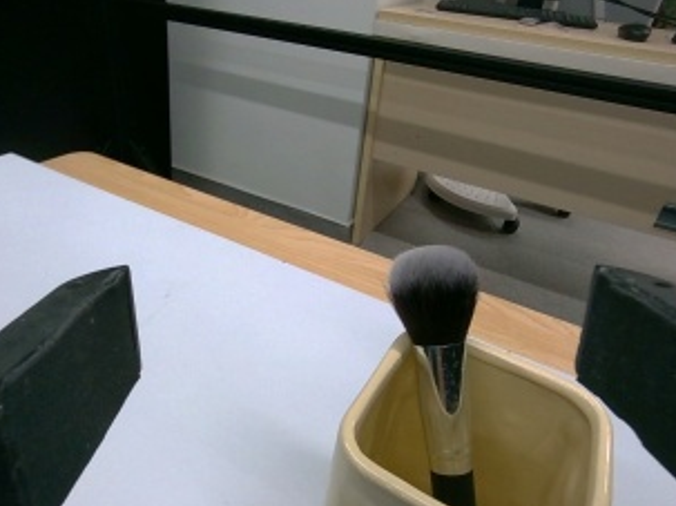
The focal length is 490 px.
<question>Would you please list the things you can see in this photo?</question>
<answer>I can see a makeup brush in a cream cup, a table with a white surface and wooden edge, two dark gripper jaws, and a desk in the background.</answer>
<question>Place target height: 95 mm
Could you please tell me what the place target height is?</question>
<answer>The place target height is 95 mm.</answer>
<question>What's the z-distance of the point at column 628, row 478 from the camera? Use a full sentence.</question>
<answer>The camera is separated from the point at column 628, row 478 by 28.3 cm.</answer>
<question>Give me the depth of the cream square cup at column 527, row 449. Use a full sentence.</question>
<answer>The camera sees the cream square cup at column 527, row 449 at a depth of 20.5 cm.</answer>
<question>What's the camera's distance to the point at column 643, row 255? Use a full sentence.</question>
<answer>The z-distance from the camera to the point at column 643, row 255 is 183.0 cm.</answer>
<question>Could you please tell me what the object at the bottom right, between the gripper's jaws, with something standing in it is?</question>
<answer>It is a cream-coloured, square-shaped cup.</answer>
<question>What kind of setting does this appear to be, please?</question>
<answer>An indoor office-like room</answer>
